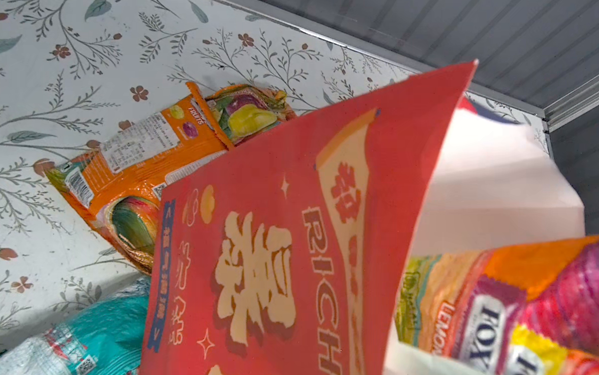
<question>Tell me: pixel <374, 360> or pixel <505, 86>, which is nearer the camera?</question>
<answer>Pixel <374, 360>.</answer>
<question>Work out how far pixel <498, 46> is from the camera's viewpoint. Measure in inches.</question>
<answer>22.2 inches.</answer>
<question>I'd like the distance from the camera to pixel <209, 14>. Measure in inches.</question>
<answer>18.5 inches.</answer>
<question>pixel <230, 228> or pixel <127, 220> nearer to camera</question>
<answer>Pixel <230, 228>.</answer>
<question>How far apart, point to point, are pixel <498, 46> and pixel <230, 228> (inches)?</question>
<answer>24.0 inches.</answer>
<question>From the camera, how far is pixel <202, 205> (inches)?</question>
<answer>7.4 inches.</answer>
